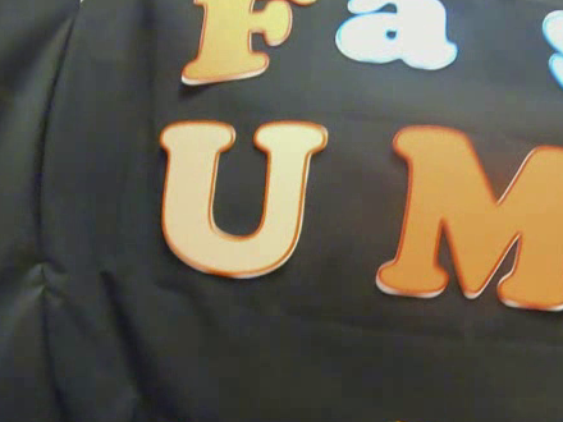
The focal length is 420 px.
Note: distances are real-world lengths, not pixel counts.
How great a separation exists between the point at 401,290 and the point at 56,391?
73.5 cm

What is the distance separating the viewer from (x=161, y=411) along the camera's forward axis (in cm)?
78.8

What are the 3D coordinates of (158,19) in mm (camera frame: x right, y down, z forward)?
(-296, -536, 866)

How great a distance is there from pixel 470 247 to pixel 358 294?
0.698 ft

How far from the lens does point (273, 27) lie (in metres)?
0.794

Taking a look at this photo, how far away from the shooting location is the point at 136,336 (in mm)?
806

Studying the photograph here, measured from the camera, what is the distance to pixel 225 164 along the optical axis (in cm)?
77.0

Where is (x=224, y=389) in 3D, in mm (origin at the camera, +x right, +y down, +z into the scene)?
(-115, 404, 742)

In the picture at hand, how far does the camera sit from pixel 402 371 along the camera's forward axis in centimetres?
65.1

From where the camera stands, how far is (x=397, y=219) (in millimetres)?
670

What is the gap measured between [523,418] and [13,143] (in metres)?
1.167

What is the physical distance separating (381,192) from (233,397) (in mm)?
533

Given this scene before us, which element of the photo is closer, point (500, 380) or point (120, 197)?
point (500, 380)

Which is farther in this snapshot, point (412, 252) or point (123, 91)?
point (123, 91)

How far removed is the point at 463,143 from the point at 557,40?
37.1 cm

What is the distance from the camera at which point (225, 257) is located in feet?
2.457

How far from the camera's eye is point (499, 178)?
62.8 centimetres

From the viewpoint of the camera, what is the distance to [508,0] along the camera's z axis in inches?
26.34

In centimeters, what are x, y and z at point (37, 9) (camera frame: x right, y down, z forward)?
(-56.4, -55.5, 72.4)

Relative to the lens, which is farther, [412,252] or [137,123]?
[137,123]

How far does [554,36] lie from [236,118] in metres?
0.695
